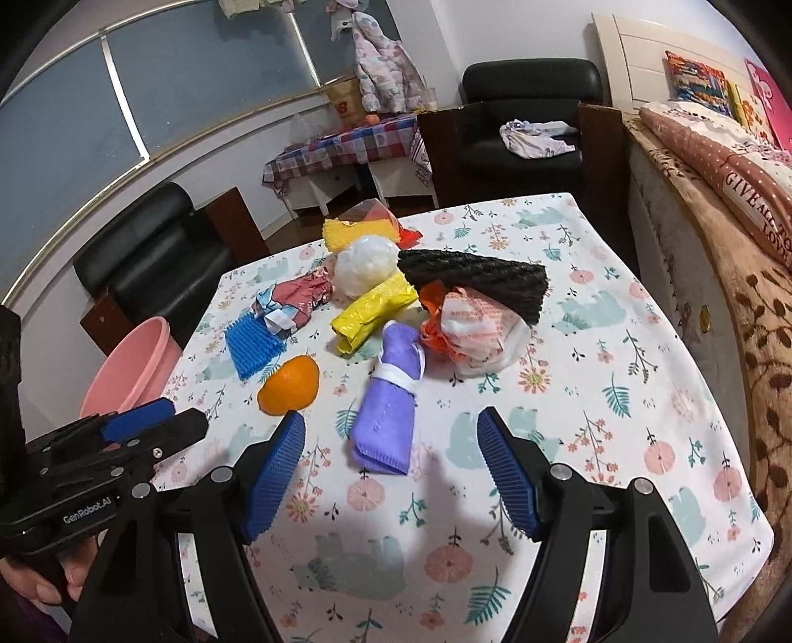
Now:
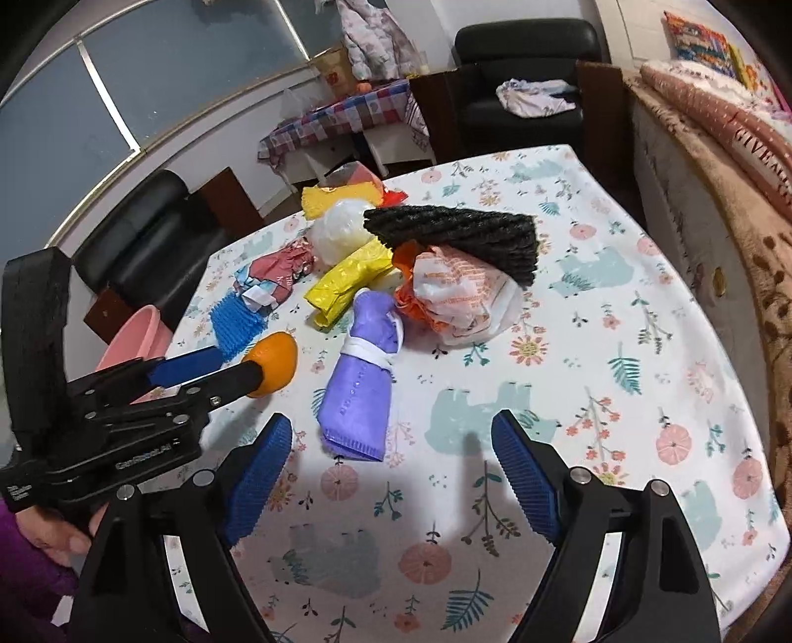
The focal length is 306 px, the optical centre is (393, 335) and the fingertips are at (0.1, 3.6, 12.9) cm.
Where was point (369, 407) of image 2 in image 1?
[400, 426]
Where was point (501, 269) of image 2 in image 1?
[513, 310]
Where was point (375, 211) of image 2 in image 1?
[409, 252]
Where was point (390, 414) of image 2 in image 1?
[414, 433]
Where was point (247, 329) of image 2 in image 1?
[266, 350]
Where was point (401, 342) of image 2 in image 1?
[423, 370]
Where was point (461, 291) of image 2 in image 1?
[482, 327]
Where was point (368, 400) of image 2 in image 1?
[398, 420]
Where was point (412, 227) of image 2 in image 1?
[442, 270]
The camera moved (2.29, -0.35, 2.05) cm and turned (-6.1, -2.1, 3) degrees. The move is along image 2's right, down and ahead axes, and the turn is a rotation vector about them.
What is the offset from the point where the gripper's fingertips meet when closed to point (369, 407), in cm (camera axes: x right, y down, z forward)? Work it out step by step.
In image 1: (400, 426)
Lens distortion: small
Without the rotation = (400, 426) rotated by (6.1, 2.1, -3) degrees = (415, 391)
Disparity in x = 415 - 369 = 46 px
Pixels from centre = 415 - 393 = 22 px
Depth = (focal length * move right - pixels from centre * move ahead) / disparity = (306 * 2.29 - 22 * 2.05) / 46 = (700.74 - 45.1) / 46 = 655.64 / 46 = 14.3 cm
Right of the camera = (x - centre x) * depth / focal length = (369 - 393) * 14.3 / 306 = -1.1 cm
Down from the camera = (y - centre y) * depth / focal length = (407 - 335) * 14.3 / 306 = 3.4 cm
From the fingertips = (right, down, depth) - fingertips = (-1.1, 3.4, 14.3) - (0.1, 3.6, 12.9) = (-1.2, -0.2, 1.4) cm
Would the fingertips close on that exact spot? maybe
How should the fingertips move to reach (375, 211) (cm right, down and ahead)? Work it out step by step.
In image 1: (409, 252)
Lens distortion: small
Without the rotation = (409, 252) rotated by (6.1, 2.1, -3) degrees = (416, 215)
Disparity in x = 416 - 375 = 41 px
Pixels from centre = 416 - 393 = 23 px
Depth = (focal length * move right - pixels from centre * move ahead) / disparity = (306 * 2.29 - 23 * 2.05) / 41 = (700.74 - 47.15) / 41 = 653.59 / 41 = 15.9 cm
Right of the camera ≈ -1.0 cm
Down from the camera ≈ -6.9 cm
From the fingertips = (right, down, depth) - fingertips = (-1.0, -6.9, 15.9) - (0.1, 3.6, 12.9) = (-1.1, -10.5, 3.0) cm
Would the fingertips close on that exact spot? no
